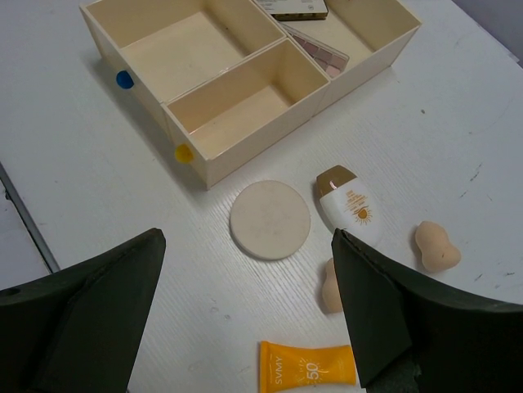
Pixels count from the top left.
[request] Euclidean distance to the gripper's fingertips: which is larger, that of the brown cap @ (338, 175) or that of the multicoloured palette @ (333, 61)? Name the object.
[reply] The multicoloured palette.
[request] To head to the multicoloured palette @ (333, 61), should the orange tube @ (288, 368) move down or up in the image?
[reply] Up.
[request] Is the gripper to the right of the orange tube @ (288, 368)? True or false?
[reply] False.
[request] is the multicoloured palette @ (333, 61) farther from the camera than the orange tube @ (288, 368) or closer? one word please
[reply] Farther.
